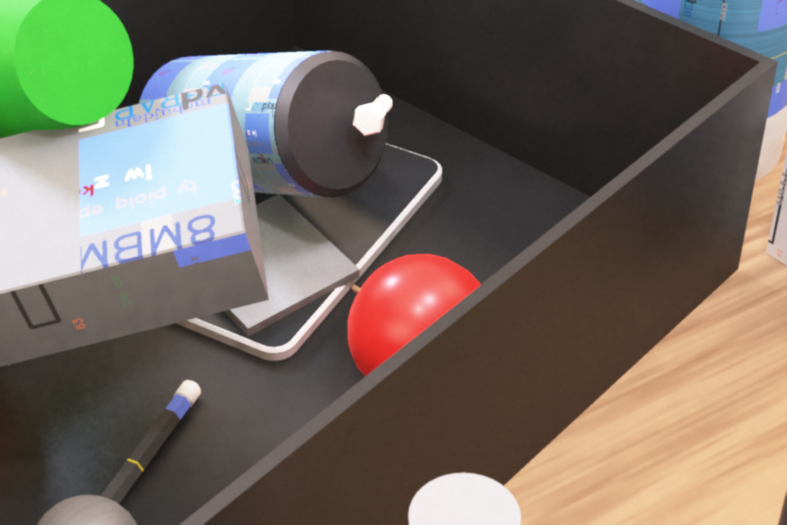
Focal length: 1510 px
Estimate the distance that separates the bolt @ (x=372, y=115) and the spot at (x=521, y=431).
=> 0.156 m
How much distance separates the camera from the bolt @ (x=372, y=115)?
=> 0.671 m
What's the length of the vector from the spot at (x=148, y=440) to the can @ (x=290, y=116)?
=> 0.153 m
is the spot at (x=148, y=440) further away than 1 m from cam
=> no
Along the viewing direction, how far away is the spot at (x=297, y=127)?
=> 0.667 m
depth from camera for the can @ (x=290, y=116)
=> 0.664 m
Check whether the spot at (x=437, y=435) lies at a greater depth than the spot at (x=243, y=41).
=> no
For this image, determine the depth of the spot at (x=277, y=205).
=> 0.738 m
